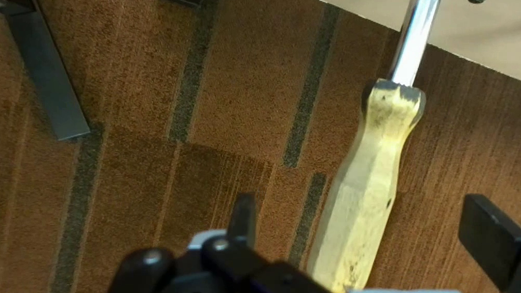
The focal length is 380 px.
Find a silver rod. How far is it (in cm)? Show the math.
Location: (421, 26)
Endpoints: (403, 24), (429, 32)
Size in the image = sqrt((429 - 403)^2 + (32 - 24)^2) = 27 px
Actual size ≈ 1.5 cm
Depth = focal length * actual size / size in the image = 380 * 1.5 / 27 = 21.1 cm
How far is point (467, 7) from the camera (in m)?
0.35
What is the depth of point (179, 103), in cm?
98.3
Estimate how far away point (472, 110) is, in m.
1.27
